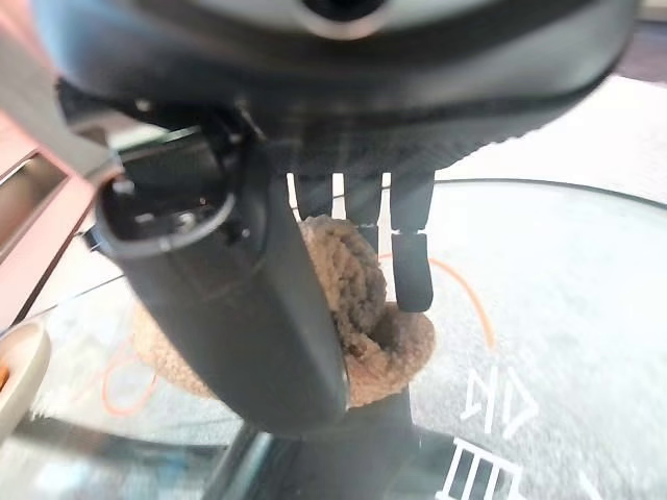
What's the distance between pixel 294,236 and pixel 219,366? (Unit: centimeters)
approx 3.1 cm
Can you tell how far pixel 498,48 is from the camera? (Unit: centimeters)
Maybe 4.1 cm.
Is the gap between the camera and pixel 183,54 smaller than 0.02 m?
no
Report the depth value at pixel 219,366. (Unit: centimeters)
6.5 cm, roughly.
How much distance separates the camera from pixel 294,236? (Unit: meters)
That's 0.065 m.
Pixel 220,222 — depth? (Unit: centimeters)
4.8 cm from the camera.
